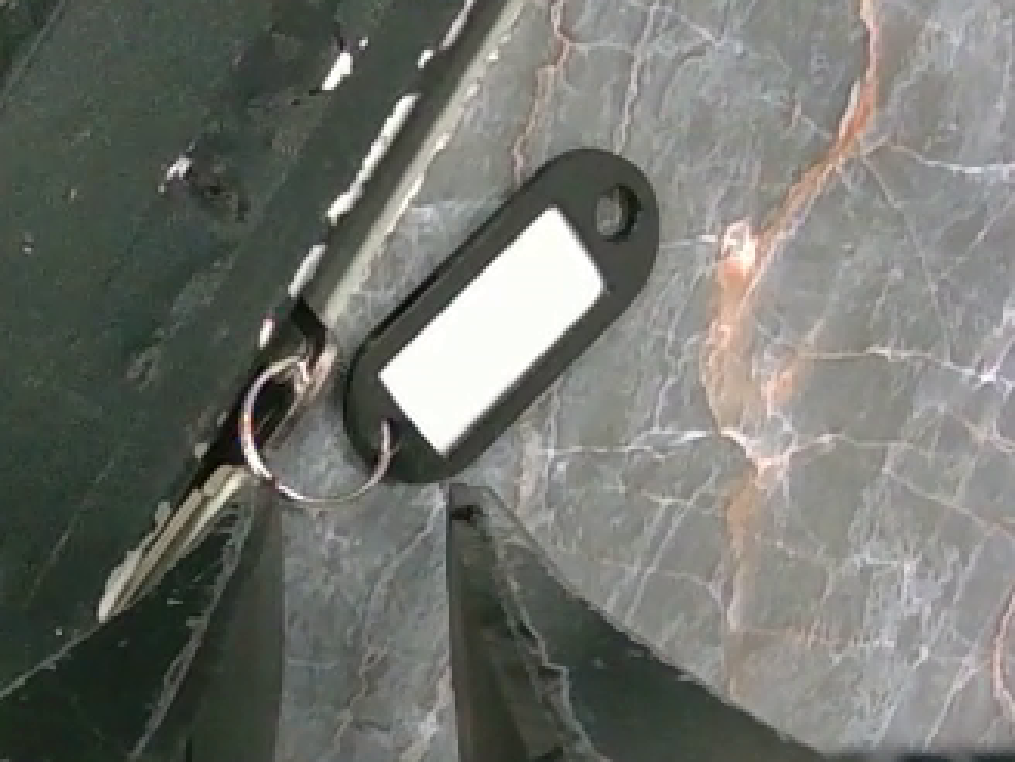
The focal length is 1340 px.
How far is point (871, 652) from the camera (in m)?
0.190
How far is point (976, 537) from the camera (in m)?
0.194
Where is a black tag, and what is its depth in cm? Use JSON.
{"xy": [487, 332], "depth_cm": 16.0}
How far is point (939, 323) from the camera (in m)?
0.186
